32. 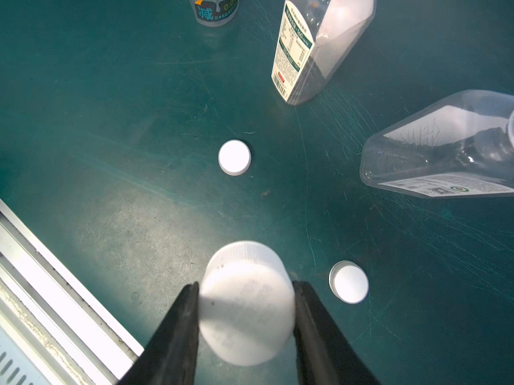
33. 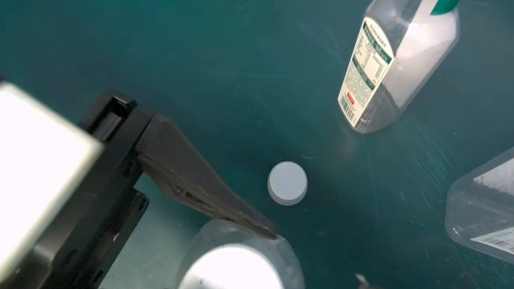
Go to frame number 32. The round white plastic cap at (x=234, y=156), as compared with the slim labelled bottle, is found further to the left in the image.
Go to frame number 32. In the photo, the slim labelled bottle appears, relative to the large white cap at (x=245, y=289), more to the right.
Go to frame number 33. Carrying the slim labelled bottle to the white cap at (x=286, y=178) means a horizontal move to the left in the frame.
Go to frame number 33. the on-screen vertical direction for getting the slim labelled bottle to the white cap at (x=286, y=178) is down
